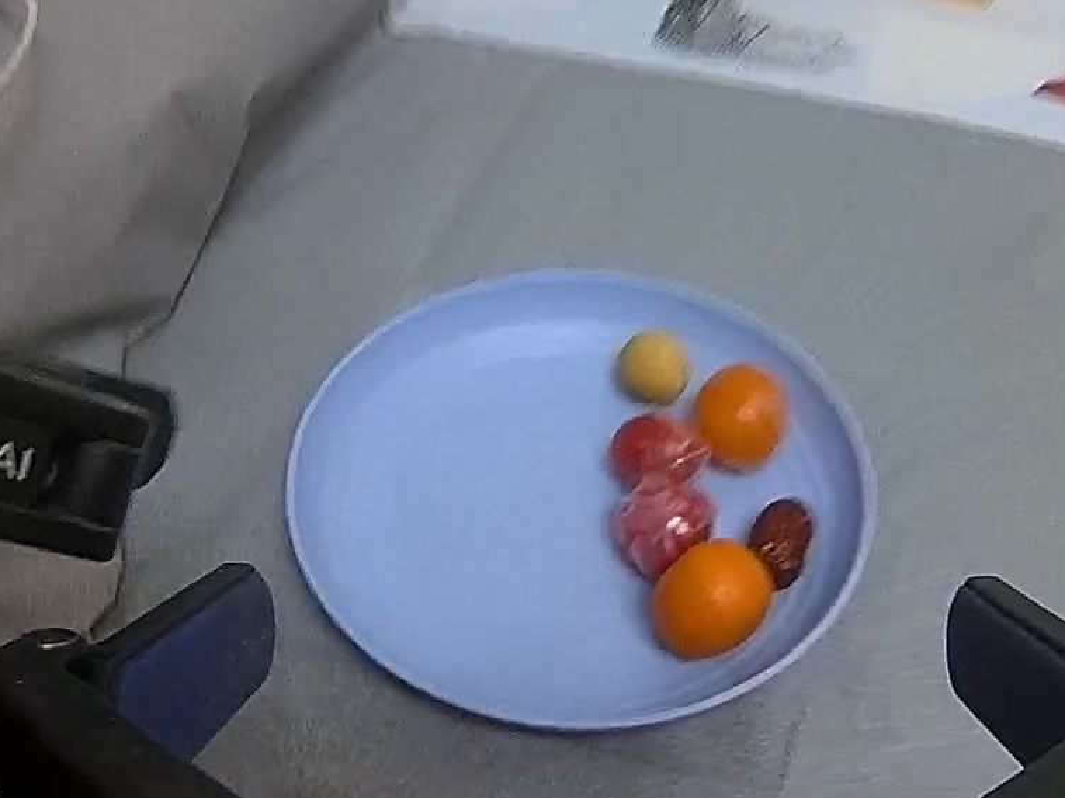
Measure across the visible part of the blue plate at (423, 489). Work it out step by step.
True size ≈ 19.9 cm
Edges: (293, 442), (864, 561)
Size in pixels = sqrt((864 - 293)^2 + (561 - 442)^2) = 583 px
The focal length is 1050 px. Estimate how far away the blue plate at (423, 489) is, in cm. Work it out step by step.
Distance = focal length * true size / size in pixels = 1050 * 19.9 / 583 = 35.8 cm
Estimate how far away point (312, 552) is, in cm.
32.6
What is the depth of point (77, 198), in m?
0.356
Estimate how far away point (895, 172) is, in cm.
53.3
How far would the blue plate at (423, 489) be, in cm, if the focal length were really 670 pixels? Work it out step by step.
Distance = focal length * true size / size in pixels = 670 * 19.9 / 583 = 22.9 cm
